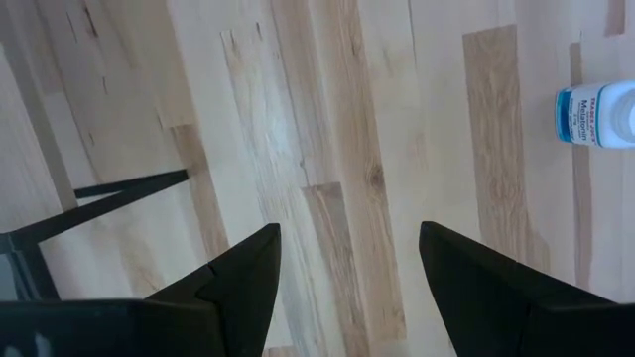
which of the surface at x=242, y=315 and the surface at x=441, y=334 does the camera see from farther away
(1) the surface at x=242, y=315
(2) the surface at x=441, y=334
(2) the surface at x=441, y=334
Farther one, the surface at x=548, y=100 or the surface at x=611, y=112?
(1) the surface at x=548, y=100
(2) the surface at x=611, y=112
(1) the surface at x=548, y=100
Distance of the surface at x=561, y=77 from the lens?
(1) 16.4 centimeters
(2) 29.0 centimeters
(2) 29.0 centimeters
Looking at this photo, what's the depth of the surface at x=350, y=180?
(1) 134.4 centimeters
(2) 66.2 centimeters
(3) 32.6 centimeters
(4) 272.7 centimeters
(3) 32.6 centimeters
